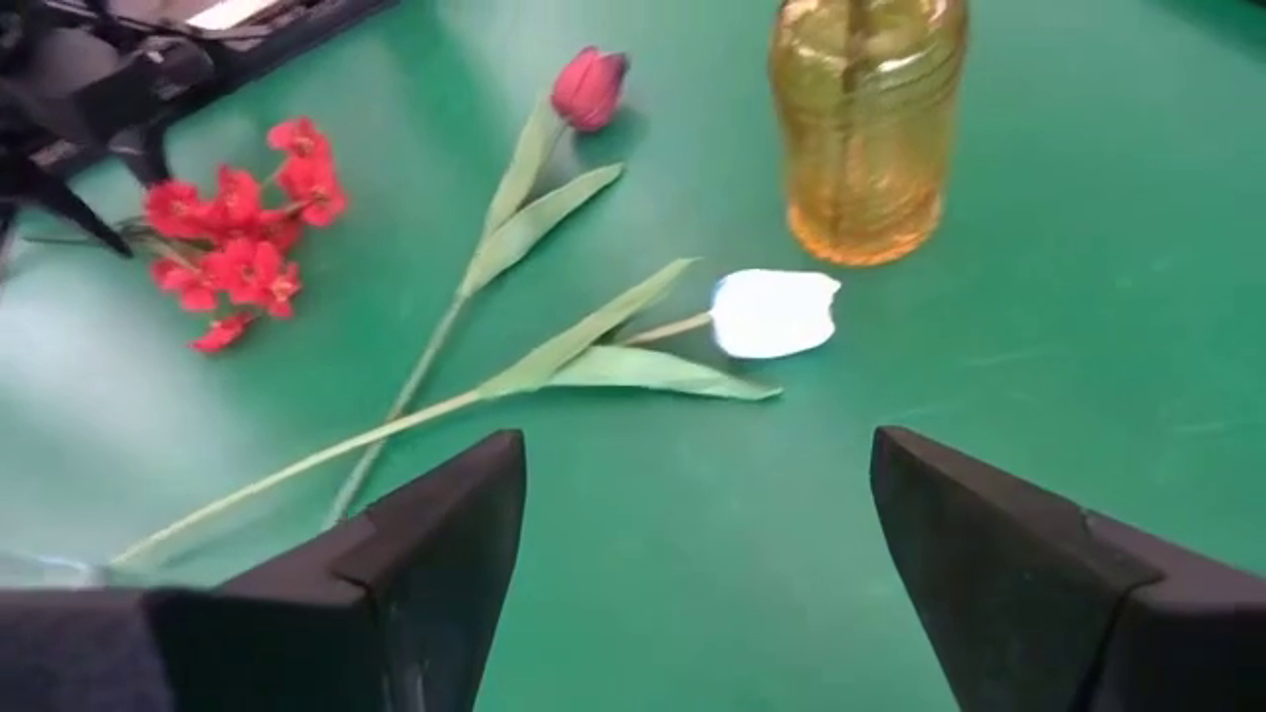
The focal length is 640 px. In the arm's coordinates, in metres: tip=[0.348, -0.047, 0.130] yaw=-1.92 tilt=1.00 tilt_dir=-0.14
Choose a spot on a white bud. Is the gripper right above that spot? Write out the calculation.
White bud: pixel (778, 313)
Where the gripper would land: (777, 626)
Offset right in the picture ≈ 0.017 m
Offset up in the picture ≈ 0.106 m
Picture right, in the arm's axes = (cos(yaw), sin(yaw)) = (cos(-1.92), sin(-1.92)) = (-0.342, -0.940)
Picture up, in the arm's axes = (-sin(yaw), cos(yaw)) = (0.940, -0.342)
Move = offset right * picture right + offset up * picture up = 0.017 * (-0.342, -0.940) + 0.106 * (0.940, -0.342) = (0.094, -0.052) m
Target = tip + move = (0.348, -0.047) + (0.094, -0.052) = (0.442, -0.099) m
Distance to move = sqrt(0.094^2 + (-0.052)^2) = 0.107 m
Lined up (within 0.02 m)? 0.107 >= 0.02, so no
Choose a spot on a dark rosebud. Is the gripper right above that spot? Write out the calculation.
Dark rosebud: pixel (590, 88)
Where the gripper would land: (777, 626)
Offset right in the picture ≈ -0.058 m
Offset up in the picture ≈ 0.260 m
Picture right, in the arm's axes = (cos(yaw), sin(yaw)) = (cos(-1.92), sin(-1.92)) = (-0.342, -0.940)
Picture up, in the arm's axes = (-sin(yaw), cos(yaw)) = (0.940, -0.342)
Move = offset right * picture right + offset up * picture up = -0.058 * (-0.342, -0.940) + 0.260 * (0.940, -0.342) = (0.264, -0.034) m
Target = tip + move = (0.348, -0.047) + (0.264, -0.034) = (0.612, -0.081) m
Distance to move = sqrt(0.264^2 + (-0.034)^2) = 0.266 m
Lined up (within 0.02 m)? 0.266 >= 0.02, so no
